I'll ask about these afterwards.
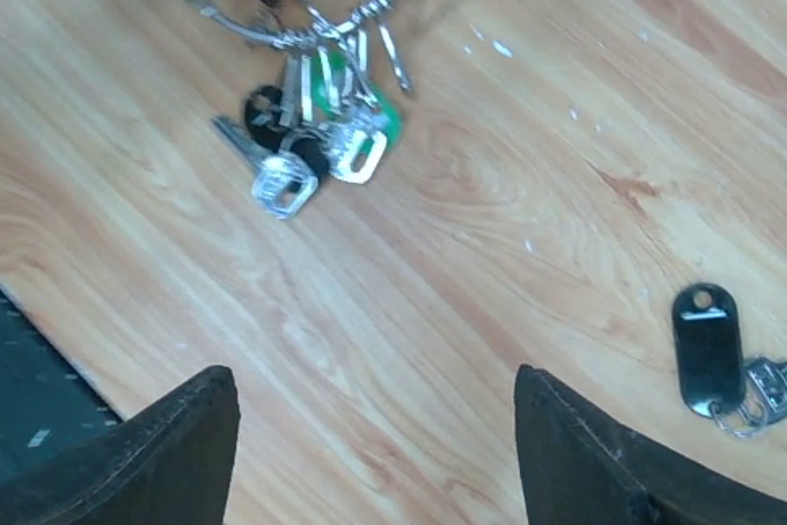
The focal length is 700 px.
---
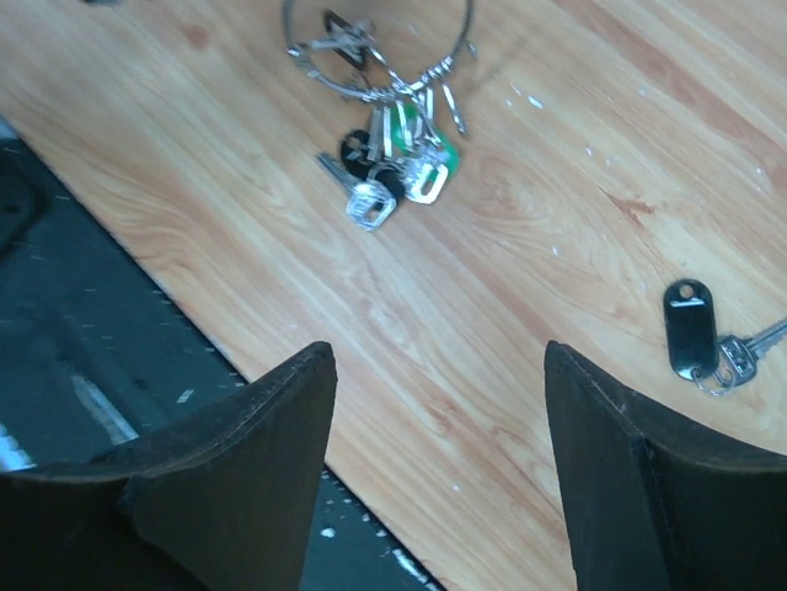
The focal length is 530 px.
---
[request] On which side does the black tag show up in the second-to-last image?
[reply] right
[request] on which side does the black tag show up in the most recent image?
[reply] right
